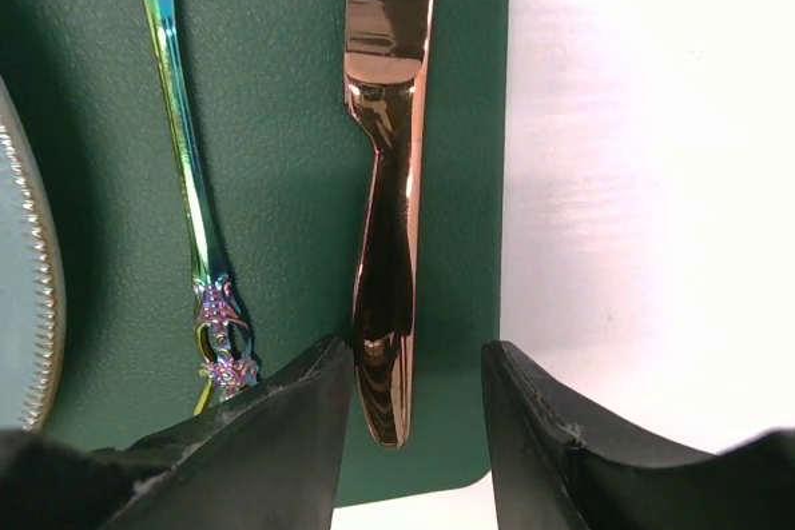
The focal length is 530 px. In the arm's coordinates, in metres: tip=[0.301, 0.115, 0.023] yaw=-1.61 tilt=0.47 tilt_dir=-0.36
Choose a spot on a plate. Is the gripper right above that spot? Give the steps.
Plate: pixel (31, 279)
Going straight down, the gripper lands at: (412, 336)
Offset right in the picture ≈ -0.086 m
Offset up in the picture ≈ 0.032 m
Picture right, in the arm's axes = (cos(yaw), sin(yaw)) = (cos(-1.61), sin(-1.61)) = (-0.039, -0.999)
Picture up, in the arm's axes = (-sin(yaw), cos(yaw)) = (0.999, -0.039)
Move = offset right × picture right + offset up × picture up = -0.086 × (-0.039, -0.999) + 0.032 × (0.999, -0.039) = (0.035, 0.085) m
New position = tip + move = (0.301, 0.115) + (0.035, 0.085) = (0.336, 0.200) m
Distance to move = √(0.035² + 0.085²) = 0.092 m
Lined up (within 0.02 m)? 0.092 ≥ 0.02, so no
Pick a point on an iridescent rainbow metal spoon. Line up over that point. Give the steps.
Iridescent rainbow metal spoon: pixel (230, 366)
Going straight down, the gripper lands at: (412, 336)
Offset right in the picture ≈ -0.053 m
Offset up in the picture ≈ -0.006 m
Picture right, in the arm's axes = (cos(yaw), sin(yaw)) = (cos(-1.61), sin(-1.61)) = (-0.039, -0.999)
Picture up, in the arm's axes = (-sin(yaw), cos(yaw)) = (0.999, -0.039)
Move = offset right × picture right + offset up × picture up = -0.053 × (-0.039, -0.999) + (-0.006) × (0.999, -0.039) = (-0.004, 0.053) m
New position = tip + move = (0.301, 0.115) + (-0.004, 0.053) = (0.297, 0.168) m
Distance to move = √((-0.004)² + 0.053²) = 0.053 m
Already lined up (within 0.02 m)? 0.053 ≥ 0.02, so no
